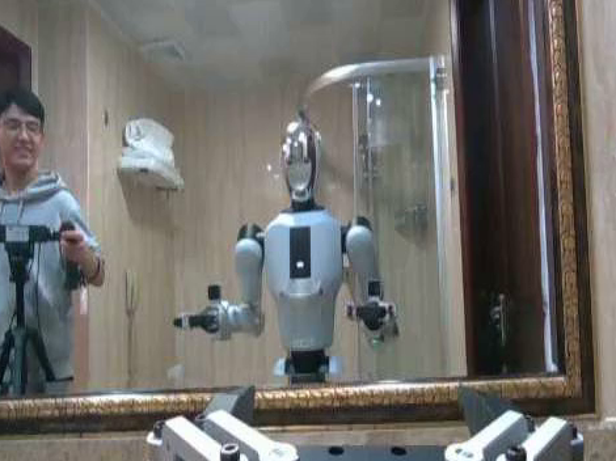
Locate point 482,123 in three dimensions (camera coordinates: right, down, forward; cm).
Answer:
(45.1, -20.7, 108.3)

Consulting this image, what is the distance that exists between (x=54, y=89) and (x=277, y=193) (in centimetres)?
80.1

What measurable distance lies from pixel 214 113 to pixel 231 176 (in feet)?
0.743

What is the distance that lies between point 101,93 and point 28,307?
23.28 inches

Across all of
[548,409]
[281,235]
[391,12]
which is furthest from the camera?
[391,12]

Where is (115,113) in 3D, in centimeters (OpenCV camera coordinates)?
(-67.2, -30.7, 155.4)

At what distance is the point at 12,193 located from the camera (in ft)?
3.920

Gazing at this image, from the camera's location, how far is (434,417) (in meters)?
0.641

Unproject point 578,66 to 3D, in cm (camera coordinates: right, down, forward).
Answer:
(43.5, -19.9, 66.7)

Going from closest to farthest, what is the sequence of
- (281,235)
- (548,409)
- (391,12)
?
(548,409) < (281,235) < (391,12)

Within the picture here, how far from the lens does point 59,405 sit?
0.670 metres

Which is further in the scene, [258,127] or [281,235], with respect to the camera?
[258,127]

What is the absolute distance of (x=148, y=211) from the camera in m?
1.714

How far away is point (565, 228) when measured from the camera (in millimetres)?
649

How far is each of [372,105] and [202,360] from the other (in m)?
1.025

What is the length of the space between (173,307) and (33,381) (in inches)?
27.73

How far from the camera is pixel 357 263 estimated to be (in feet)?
3.382

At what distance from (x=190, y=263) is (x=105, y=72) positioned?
62.3cm

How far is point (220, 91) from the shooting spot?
6.148ft

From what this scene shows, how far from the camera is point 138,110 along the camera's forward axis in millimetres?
1659

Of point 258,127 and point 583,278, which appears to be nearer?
point 583,278

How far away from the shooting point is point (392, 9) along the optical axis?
4.971 feet
